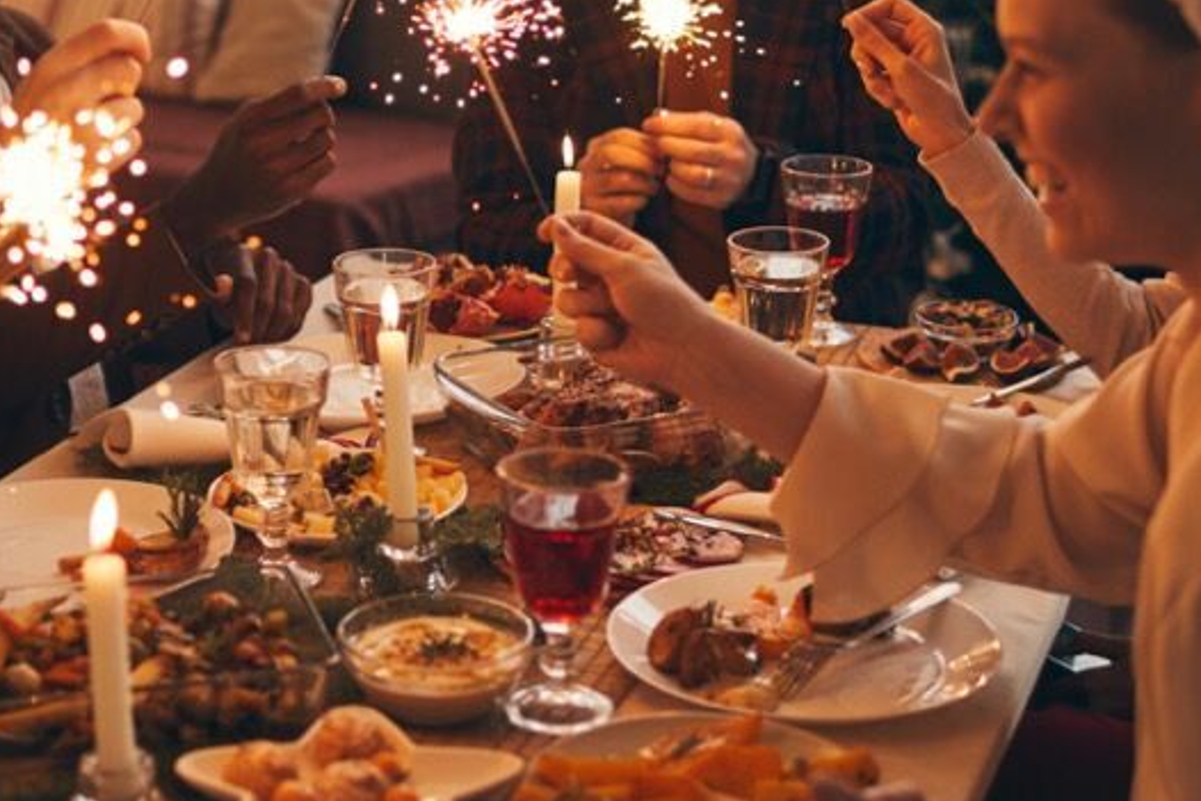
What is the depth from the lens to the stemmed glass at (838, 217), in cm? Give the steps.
Edge pixels: (825, 153), (825, 322)
Physical size across the line of sight ≈ 19.1 cm
Size in pixels = 322 - 153 = 169 px
Focal length ≈ 2280 px
Distance = focal length * physical size / size in pixels = 2280 * 19.1 / 169 = 257.7 cm
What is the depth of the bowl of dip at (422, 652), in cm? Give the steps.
Edge pixels: (338, 655), (535, 655)
Physical size across the line of sight ≈ 14.9 cm
Size in pixels = 535 - 338 = 197 px
Distance = focal length * physical size / size in pixels = 2280 * 14.9 / 197 = 172.4 cm
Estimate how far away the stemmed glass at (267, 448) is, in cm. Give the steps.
Edge pixels: (273, 345), (273, 552)
Physical size across the line of sight ≈ 18.7 cm
Size in pixels = 552 - 345 = 207 px
Distance = focal length * physical size / size in pixels = 2280 * 18.7 / 207 = 206.0 cm
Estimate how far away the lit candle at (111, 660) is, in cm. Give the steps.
Edge pixels: (103, 489), (118, 796)
Physical size across the line of sight ≈ 19.7 cm
Size in pixels = sqrt((118 - 103)^2 + (796 - 489)^2) = 307 px
Distance = focal length * physical size / size in pixels = 2280 * 19.7 / 307 = 146.3 cm
